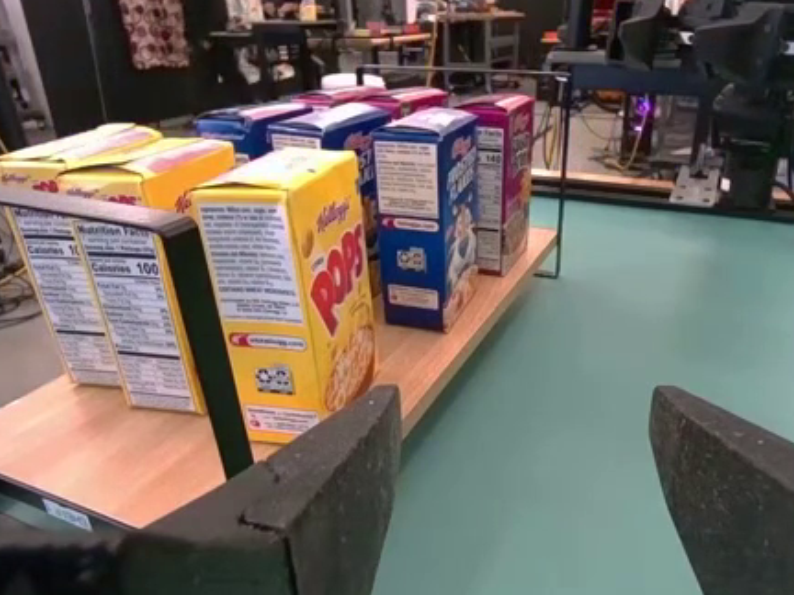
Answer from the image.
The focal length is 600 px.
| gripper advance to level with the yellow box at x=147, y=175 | 0.155 metres |
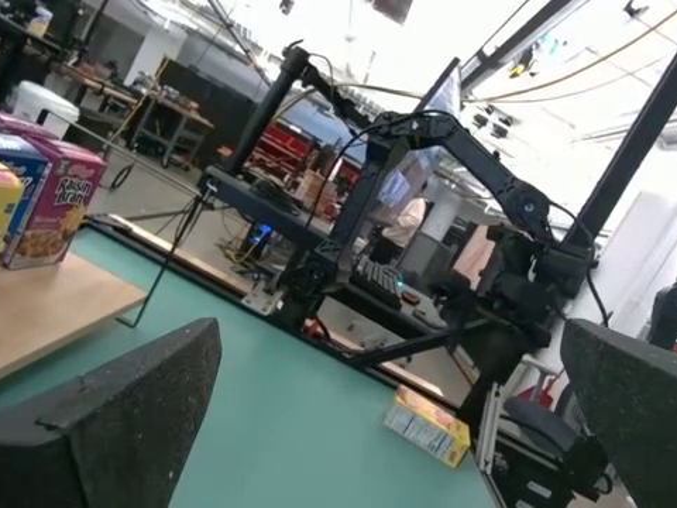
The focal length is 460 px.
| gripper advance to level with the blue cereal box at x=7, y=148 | 0.249 metres |
